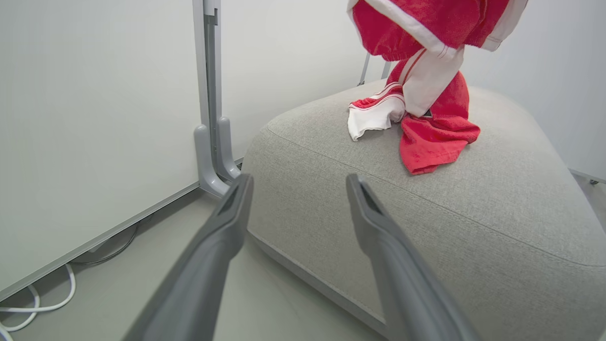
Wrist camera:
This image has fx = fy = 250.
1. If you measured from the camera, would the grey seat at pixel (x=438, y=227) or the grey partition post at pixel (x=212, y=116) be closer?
The grey seat.
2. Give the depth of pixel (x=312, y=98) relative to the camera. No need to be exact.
107 cm.
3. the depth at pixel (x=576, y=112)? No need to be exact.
93 cm.
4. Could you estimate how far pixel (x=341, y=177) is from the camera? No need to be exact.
35 cm.
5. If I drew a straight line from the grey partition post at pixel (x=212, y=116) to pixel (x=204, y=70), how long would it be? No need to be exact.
12 cm.
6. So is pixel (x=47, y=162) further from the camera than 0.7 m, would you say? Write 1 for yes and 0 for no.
0
